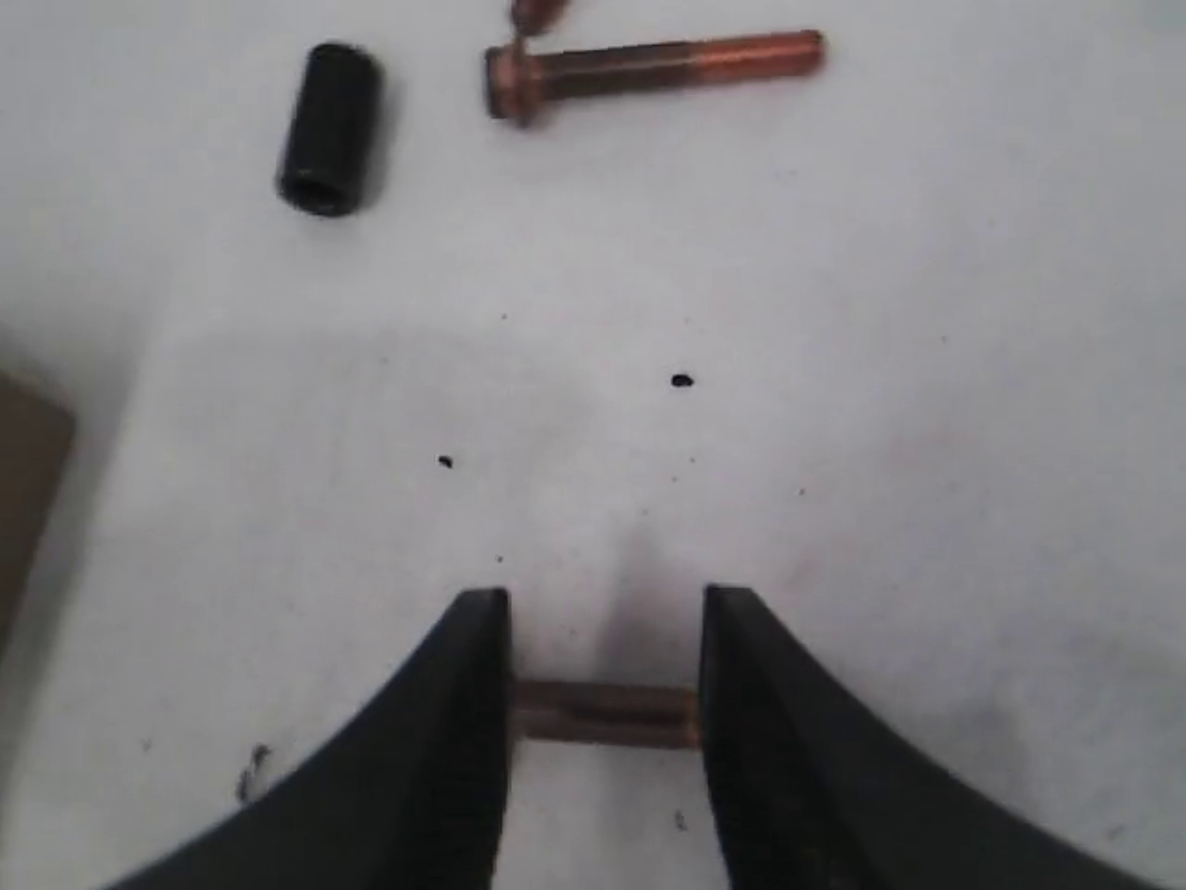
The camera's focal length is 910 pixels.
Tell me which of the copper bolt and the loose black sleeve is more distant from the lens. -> loose black sleeve
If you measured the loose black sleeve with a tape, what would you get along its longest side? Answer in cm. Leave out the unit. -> 4.2
